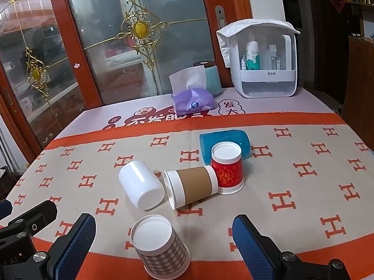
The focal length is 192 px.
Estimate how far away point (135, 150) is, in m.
0.526
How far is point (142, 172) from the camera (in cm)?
36.2
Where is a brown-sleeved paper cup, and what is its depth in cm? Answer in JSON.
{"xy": [191, 187], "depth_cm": 31.2}
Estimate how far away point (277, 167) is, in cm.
36.1
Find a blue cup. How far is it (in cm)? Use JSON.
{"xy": [221, 136], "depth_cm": 38.5}
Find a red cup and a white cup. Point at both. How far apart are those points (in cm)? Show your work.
Red cup: pixel (227, 170), depth ~ 31.5 cm
White cup: pixel (141, 185), depth ~ 33.8 cm
Gap in the image plane ~ 15.1 cm
Depth gap = 33.8 - 31.5 = 2.3 cm
Straight-line distance = sqrt(gap in the image plane**2 + depth gap**2) = sqrt(15.1**2 + 2.3**2) = 15.3 cm
